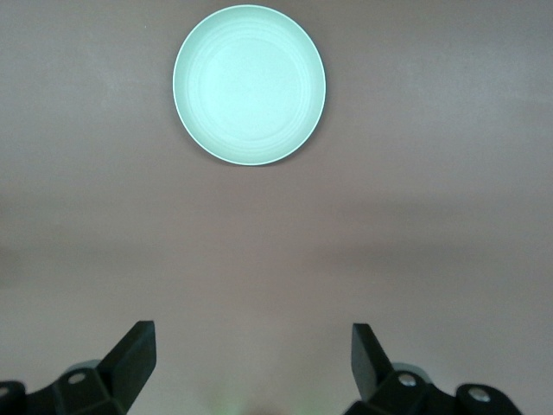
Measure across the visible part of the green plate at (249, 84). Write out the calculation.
Real size ≈ 22.9 cm
Edges: (173, 85), (326, 85)
Apparent size = 326 - 173 = 153 px
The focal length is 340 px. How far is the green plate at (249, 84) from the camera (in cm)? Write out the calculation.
Distance = focal length · real size / apparent size = 340 · 22.9 / 153 = 50.9 cm
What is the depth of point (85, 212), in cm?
55.6
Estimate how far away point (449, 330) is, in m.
0.614
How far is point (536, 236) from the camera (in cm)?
57.5
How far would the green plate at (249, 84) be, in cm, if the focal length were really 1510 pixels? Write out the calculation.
Distance = focal length · real size / apparent size = 1510 · 22.9 / 153 = 226.0 cm
